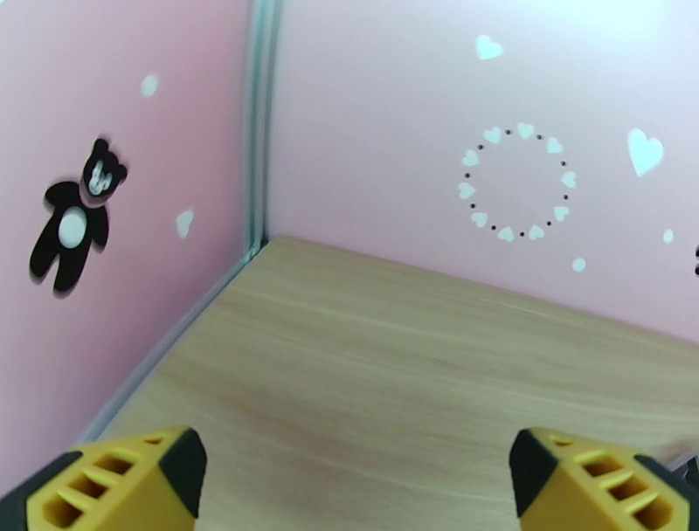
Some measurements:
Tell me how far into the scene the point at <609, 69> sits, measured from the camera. around 32.1 cm
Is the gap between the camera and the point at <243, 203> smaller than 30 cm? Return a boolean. false
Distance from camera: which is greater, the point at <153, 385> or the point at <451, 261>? the point at <451, 261>
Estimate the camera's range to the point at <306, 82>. around 45.6 cm
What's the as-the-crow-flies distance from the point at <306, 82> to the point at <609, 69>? around 42.2 cm
